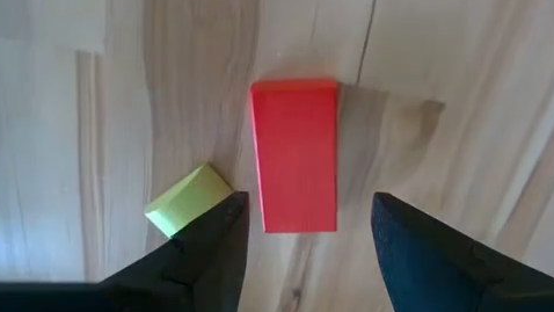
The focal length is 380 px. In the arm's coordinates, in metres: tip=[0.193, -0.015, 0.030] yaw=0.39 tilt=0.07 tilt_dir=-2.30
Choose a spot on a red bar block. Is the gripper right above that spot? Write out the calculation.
Red bar block: at (294, 154)
Where the gripper would land: (315, 166)
Error right in the picture ≈ -0.008 m
Error up in the picture ≈ 0.004 m
Picture right, in the arm's axes = (cos(yaw), sin(yaw)) = (cos(0.39), sin(0.39)) = (0.925, 0.380)
Picture up, in the arm's axes = (-sin(yaw), cos(yaw)) = (-0.380, 0.925)
Move = error right × picture right + error up × picture up = -0.008 × (0.925, 0.380) + 0.004 × (-0.380, 0.925) = (-0.009, 0.001) m
New position = tip + move = (0.193, -0.015) + (-0.009, 0.001) = (0.184, -0.014) m
Distance to move = √((-0.009)² + 0.001²) = 0.009 m
Lined up (within 0.02 m)? 0.009 < 0.02, so yes
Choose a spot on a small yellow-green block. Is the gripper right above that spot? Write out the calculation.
Small yellow-green block: at (189, 200)
Where the gripper would land: (315, 166)
Error right in the picture ≈ -0.051 m
Error up in the picture ≈ -0.018 m
Picture right, in the arm's axes = (cos(yaw), sin(yaw)) = (cos(0.39), sin(0.39)) = (0.925, 0.380)
Picture up, in the arm's axes = (-sin(yaw), cos(yaw)) = (-0.380, 0.925)
Move = error right × picture right + error up × picture up = -0.051 × (0.925, 0.380) + (-0.018) × (-0.380, 0.925) = (-0.040, -0.036) m
New position = tip + move = (0.193, -0.015) + (-0.040, -0.036) = (0.153, -0.051) m
Distance to move = √((-0.040)² + (-0.036)²) = 0.054 m
Lined up (within 0.02 m)? 0.054 ≥ 0.02, so no
